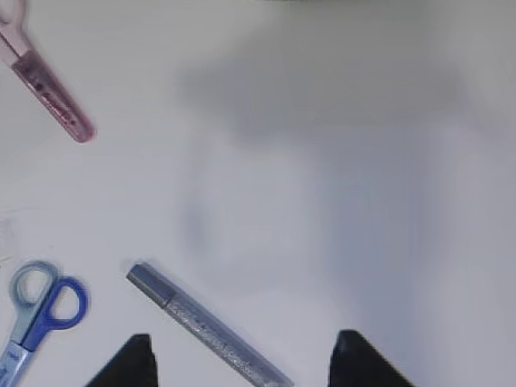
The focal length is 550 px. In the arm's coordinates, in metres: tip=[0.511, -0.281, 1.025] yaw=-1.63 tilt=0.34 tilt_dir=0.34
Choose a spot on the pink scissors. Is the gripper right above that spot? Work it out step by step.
Pink scissors: pixel (9, 42)
Where the gripper would land: (282, 231)
Offset right in the picture: about -0.182 m
Offset up in the picture: about 0.123 m
Picture right, in the arm's axes = (cos(yaw), sin(yaw)) = (cos(-1.63), sin(-1.63)) = (-0.059, -0.998)
Picture up, in the arm's axes = (-sin(yaw), cos(yaw)) = (0.998, -0.059)
Move = offset right * picture right + offset up * picture up = -0.182 * (-0.059, -0.998) + 0.123 * (0.998, -0.059) = (0.133, 0.174) m
Target = tip + move = (0.511, -0.281) + (0.133, 0.174) = (0.644, -0.107) m
Distance to move = sqrt(0.133^2 + 0.174^2) = 0.219 m
Lined up (within 0.02 m)? 0.219 >= 0.02, so no
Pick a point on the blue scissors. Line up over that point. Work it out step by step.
Blue scissors: pixel (36, 321)
Where the gripper would land: (282, 231)
Offset right in the picture: about -0.164 m
Offset up in the picture: about -0.061 m
Picture right, in the arm's axes = (cos(yaw), sin(yaw)) = (cos(-1.63), sin(-1.63)) = (-0.059, -0.998)
Picture up, in the arm's axes = (-sin(yaw), cos(yaw)) = (0.998, -0.059)
Move = offset right * picture right + offset up * picture up = -0.164 * (-0.059, -0.998) + (-0.061) * (0.998, -0.059) = (-0.051, 0.167) m
Target = tip + move = (0.511, -0.281) + (-0.051, 0.167) = (0.460, -0.114) m
Distance to move = sqrt((-0.051)^2 + 0.167^2) = 0.175 m
Lined up to begin with (within 0.02 m)? 0.175 >= 0.02, so no
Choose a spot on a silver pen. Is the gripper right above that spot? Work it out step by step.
Silver pen: pixel (196, 320)
Where the gripper would land: (282, 231)
Offset right in the picture: about -0.055 m
Offset up in the picture: about -0.056 m
Picture right, in the arm's axes = (cos(yaw), sin(yaw)) = (cos(-1.63), sin(-1.63)) = (-0.059, -0.998)
Picture up, in the arm's axes = (-sin(yaw), cos(yaw)) = (0.998, -0.059)
Move = offset right * picture right + offset up * picture up = -0.055 * (-0.059, -0.998) + (-0.056) * (0.998, -0.059) = (-0.053, 0.058) m
Target = tip + move = (0.511, -0.281) + (-0.053, 0.058) = (0.458, -0.223) m
Distance to move = sqrt((-0.053)^2 + 0.058^2) = 0.079 m
Lined up (within 0.02 m)? 0.079 >= 0.02, so no
